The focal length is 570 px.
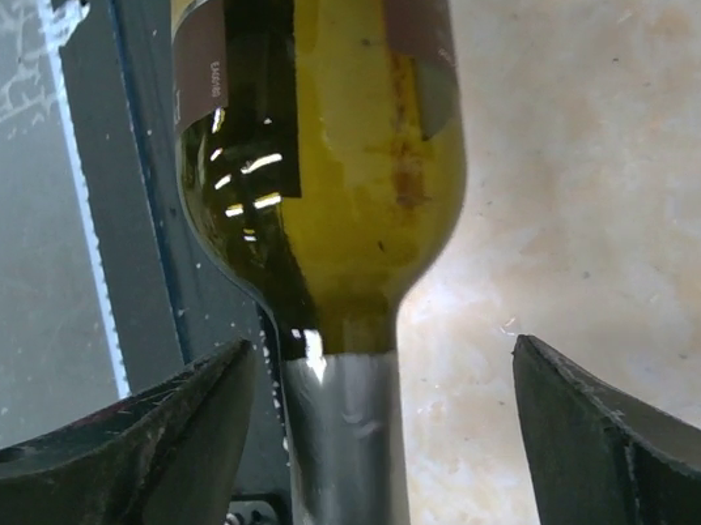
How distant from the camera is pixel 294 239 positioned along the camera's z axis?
0.119 m

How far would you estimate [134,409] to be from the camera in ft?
0.322

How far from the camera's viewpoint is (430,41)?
0.408 feet

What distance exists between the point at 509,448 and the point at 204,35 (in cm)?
22.0

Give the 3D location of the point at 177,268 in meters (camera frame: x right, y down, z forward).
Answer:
(-0.104, 0.004, 0.354)

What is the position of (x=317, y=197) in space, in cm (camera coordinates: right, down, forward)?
(-0.6, -1.3, 11.7)

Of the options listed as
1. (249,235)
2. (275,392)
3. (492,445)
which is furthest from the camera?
(275,392)

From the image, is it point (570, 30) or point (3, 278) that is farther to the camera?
point (3, 278)

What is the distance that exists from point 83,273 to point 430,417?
256 millimetres

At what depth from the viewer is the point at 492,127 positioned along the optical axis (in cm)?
25.4

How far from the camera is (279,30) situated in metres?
0.117

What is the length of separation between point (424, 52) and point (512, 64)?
14.4 centimetres

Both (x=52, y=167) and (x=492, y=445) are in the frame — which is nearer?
(x=492, y=445)

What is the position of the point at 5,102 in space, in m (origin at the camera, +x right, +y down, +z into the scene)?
(-0.242, -0.113, 0.420)

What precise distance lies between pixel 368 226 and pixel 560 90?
162mm

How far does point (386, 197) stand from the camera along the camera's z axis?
0.118 metres

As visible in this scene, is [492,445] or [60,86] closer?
[492,445]

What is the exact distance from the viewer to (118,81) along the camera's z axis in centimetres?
36.3

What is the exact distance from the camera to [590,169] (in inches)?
9.20

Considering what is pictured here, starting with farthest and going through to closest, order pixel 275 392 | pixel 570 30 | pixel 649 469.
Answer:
pixel 275 392, pixel 570 30, pixel 649 469

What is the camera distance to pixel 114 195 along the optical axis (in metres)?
0.372

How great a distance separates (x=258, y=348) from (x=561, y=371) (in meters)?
0.238

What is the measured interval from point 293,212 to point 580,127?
167 millimetres
